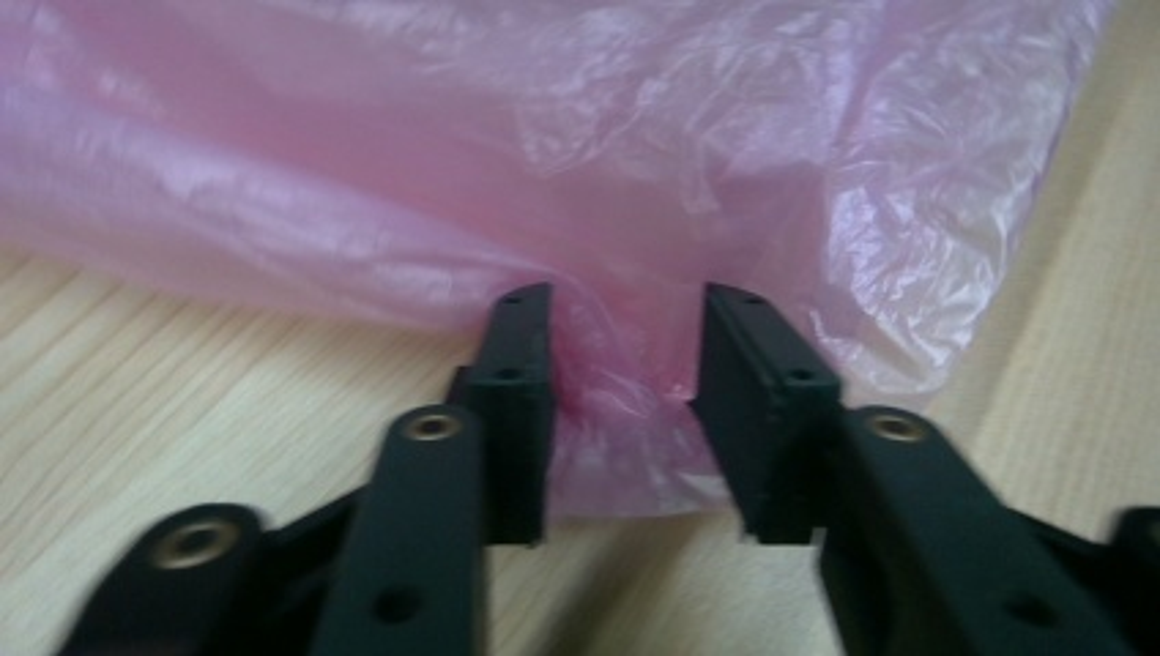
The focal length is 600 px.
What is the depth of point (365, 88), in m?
0.125
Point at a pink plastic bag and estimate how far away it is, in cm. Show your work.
Pixel: (357, 157)
Edge pixels: (69, 256), (1008, 256)
Size in pixels = 1008 - 69 = 939 px
True size ≈ 18.2 cm
Distance = focal length · true size / size in pixels = 600 · 18.2 / 939 = 11.6 cm
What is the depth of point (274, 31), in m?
0.125
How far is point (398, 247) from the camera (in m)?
0.103
